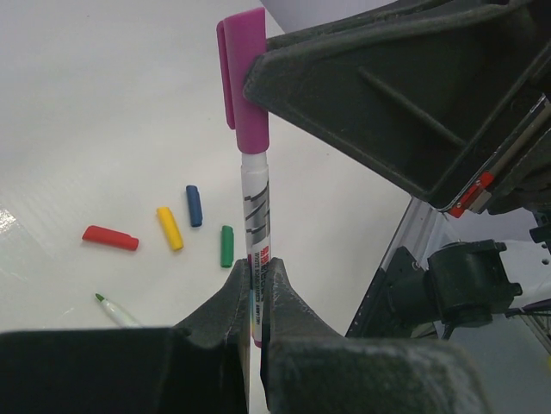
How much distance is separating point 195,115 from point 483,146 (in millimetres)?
336

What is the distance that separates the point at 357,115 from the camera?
4.29 inches

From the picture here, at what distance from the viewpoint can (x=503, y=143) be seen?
11.2cm

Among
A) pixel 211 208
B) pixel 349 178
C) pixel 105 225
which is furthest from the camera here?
pixel 349 178

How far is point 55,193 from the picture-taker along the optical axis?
26.6cm

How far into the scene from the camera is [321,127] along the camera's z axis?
0.107 m

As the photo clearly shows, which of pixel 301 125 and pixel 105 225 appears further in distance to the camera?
pixel 105 225

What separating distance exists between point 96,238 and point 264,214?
19.8 cm

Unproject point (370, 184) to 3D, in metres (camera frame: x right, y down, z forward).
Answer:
(0.154, -0.044, 0.570)

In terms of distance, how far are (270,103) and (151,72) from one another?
0.338 meters

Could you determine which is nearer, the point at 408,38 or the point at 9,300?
the point at 408,38

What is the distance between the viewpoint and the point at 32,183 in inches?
10.18

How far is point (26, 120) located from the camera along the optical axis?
10.82 inches

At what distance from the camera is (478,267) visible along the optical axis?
13.93 inches

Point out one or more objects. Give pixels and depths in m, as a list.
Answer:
- pink cap (250,125): 0.107 m
- white pen (256,208): 0.124 m

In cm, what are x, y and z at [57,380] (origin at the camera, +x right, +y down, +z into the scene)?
(-2.0, 1.6, 3.0)

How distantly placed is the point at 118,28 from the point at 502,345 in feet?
2.526

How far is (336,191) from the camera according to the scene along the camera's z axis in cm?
50.0
